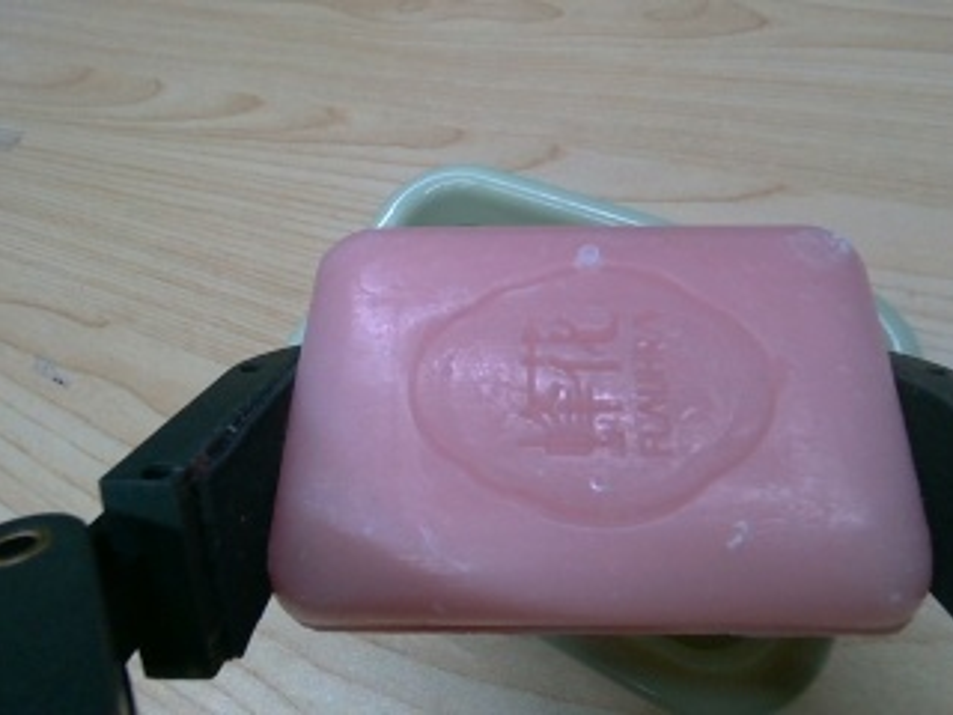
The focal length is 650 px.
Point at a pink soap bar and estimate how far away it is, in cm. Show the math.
Location: (600, 427)
Edges: (290, 430), (900, 430)
Size in the image = 900 - 290 = 610 px
Physical size: about 7.2 cm
Distance from the camera = focal length * physical size / size in the image = 650 * 7.2 / 610 = 7.7 cm
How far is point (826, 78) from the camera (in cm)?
18.5
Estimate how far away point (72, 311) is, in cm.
21.0
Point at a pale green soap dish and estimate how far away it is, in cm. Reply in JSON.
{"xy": [525, 204], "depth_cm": 15.2}
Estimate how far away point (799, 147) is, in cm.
17.8
